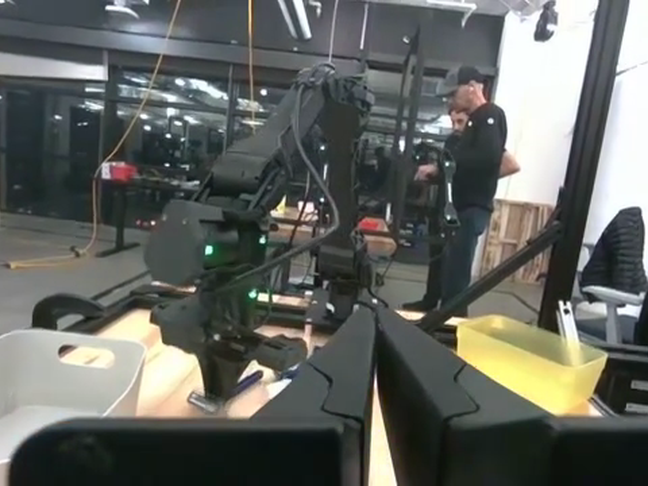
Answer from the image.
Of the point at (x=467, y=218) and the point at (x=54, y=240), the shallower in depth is the point at (x=467, y=218).
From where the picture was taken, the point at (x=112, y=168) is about 3.96 metres away.
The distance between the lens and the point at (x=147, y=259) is 0.40 metres.
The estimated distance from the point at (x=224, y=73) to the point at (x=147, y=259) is 3.81 metres.
